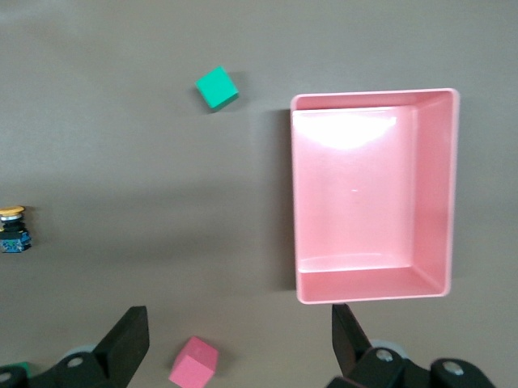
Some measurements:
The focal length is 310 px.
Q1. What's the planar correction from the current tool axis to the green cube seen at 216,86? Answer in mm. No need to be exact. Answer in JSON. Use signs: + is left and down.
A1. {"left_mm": 55, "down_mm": -190}

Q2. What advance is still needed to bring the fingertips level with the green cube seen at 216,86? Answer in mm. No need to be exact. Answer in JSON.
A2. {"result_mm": 350}

